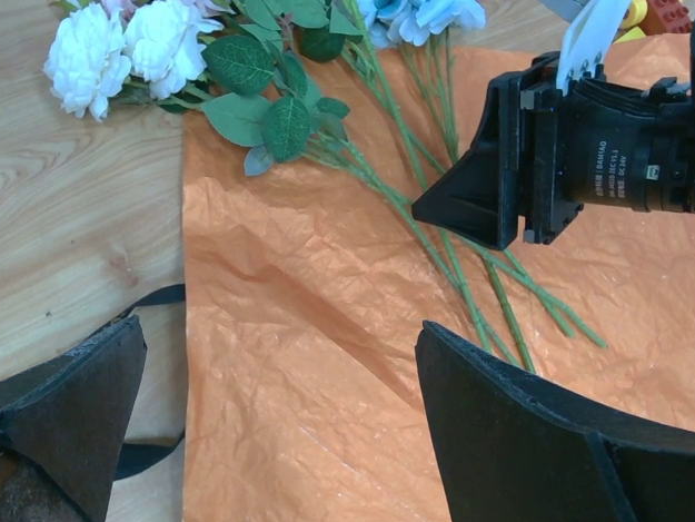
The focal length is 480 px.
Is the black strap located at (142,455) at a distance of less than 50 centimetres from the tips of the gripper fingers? yes
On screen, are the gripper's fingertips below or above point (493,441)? above
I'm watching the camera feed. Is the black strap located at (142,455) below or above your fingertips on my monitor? below
